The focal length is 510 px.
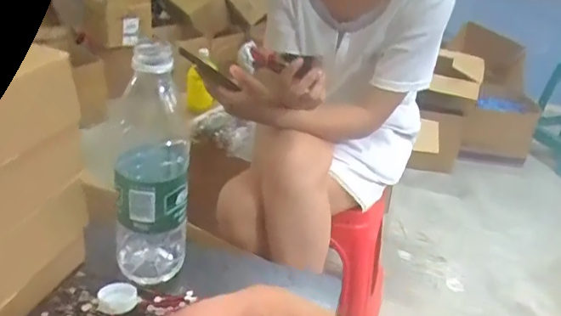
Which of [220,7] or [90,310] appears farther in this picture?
[220,7]

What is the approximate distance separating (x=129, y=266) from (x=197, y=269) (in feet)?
0.21

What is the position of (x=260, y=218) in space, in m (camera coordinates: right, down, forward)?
(-0.038, 0.116, 0.977)

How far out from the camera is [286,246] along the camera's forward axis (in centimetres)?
100.8

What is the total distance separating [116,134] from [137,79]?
66 millimetres

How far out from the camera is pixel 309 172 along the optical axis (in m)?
0.94

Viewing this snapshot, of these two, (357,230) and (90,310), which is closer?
(90,310)

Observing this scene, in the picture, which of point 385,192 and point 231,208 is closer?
point 231,208

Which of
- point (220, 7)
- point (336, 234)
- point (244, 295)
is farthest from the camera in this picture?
point (220, 7)

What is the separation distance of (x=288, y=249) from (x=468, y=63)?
4.418 ft

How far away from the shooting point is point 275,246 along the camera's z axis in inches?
39.62

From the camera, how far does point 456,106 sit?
1.85 metres

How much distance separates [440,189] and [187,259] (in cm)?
153.3

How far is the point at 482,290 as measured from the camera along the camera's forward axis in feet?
5.11

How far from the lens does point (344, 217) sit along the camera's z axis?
1098 mm

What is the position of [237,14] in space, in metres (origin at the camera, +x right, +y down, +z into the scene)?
(-0.213, -0.710, 2.538)

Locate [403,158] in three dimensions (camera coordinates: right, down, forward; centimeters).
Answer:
(28.4, 0.1, 118.2)

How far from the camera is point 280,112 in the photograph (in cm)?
90.7

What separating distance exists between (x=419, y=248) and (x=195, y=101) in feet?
2.74

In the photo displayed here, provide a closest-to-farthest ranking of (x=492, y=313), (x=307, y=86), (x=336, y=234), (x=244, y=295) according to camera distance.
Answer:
(x=244, y=295), (x=307, y=86), (x=336, y=234), (x=492, y=313)

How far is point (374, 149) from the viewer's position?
3.465ft

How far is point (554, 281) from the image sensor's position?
60.38 inches

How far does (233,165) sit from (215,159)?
0.199ft
